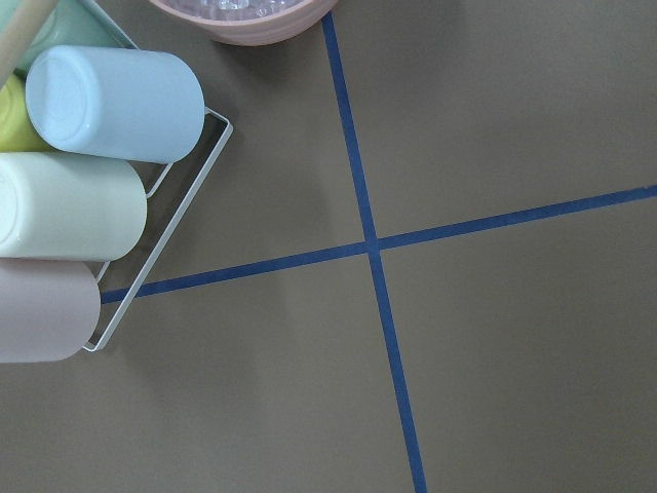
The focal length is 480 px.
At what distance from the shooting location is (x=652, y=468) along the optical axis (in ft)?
1.259

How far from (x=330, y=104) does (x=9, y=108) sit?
23.7 cm

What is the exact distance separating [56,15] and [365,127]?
23.6 centimetres

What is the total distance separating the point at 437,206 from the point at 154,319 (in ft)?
0.857

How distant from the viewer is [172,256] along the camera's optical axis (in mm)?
414

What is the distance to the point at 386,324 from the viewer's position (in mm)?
402

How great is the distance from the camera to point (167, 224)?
0.414m

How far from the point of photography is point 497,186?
1.325ft

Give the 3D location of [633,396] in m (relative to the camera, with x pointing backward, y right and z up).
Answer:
(-0.388, 0.249, -0.120)

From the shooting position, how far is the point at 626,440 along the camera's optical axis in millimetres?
386

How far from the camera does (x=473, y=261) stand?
40.1 cm

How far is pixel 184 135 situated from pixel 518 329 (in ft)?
0.988

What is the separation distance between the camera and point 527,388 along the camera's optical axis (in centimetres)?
39.3

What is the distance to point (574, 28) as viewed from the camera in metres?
0.408

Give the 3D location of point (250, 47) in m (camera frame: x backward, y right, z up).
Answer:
(-0.422, -0.069, 0.178)

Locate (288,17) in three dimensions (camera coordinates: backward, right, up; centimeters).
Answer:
(-33.7, -2.8, 16.3)

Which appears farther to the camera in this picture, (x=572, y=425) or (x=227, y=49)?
(x=227, y=49)

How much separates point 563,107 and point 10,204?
1.349 ft

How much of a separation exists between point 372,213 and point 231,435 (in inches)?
8.77
